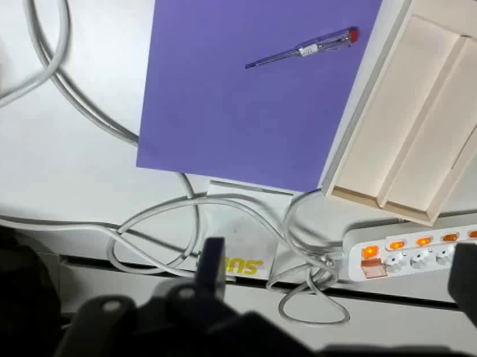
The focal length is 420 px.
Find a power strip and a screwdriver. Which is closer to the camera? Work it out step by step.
Power strip: at (400, 249), depth: about 65.6 cm
Screwdriver: at (344, 38), depth: about 50.8 cm
Depths: 50.8 < 65.6
Answer: screwdriver
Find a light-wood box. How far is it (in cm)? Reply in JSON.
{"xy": [461, 49], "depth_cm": 52.6}
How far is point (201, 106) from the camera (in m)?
0.541
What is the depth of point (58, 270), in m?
0.647
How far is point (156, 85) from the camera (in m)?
0.522
